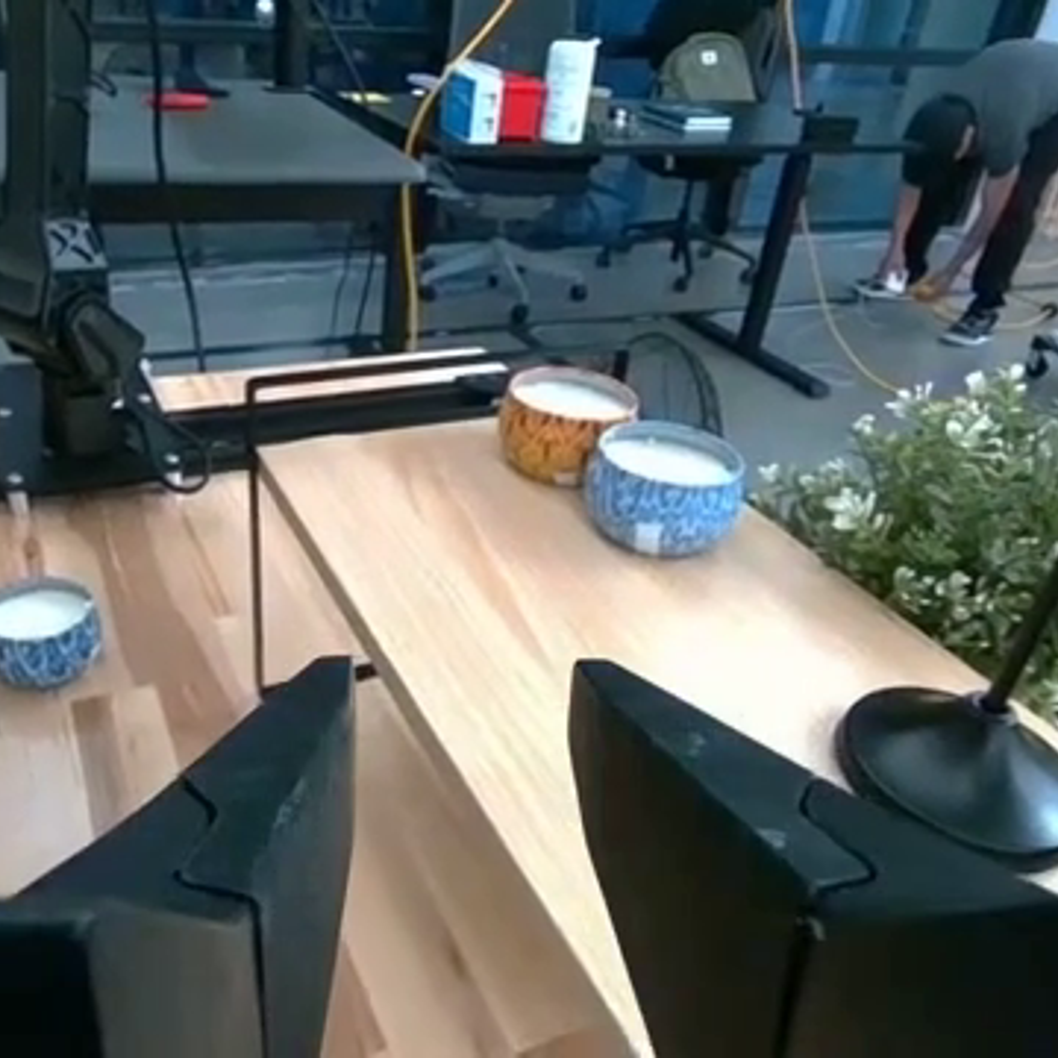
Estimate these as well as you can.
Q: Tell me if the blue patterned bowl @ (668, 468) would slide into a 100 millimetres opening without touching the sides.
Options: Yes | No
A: Yes
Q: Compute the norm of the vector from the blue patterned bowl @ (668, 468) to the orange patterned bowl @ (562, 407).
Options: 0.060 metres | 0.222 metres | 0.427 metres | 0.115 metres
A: 0.060 metres
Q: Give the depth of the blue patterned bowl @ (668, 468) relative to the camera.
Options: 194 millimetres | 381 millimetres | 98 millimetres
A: 381 millimetres
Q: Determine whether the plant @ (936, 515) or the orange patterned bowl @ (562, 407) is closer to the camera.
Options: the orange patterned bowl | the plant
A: the plant
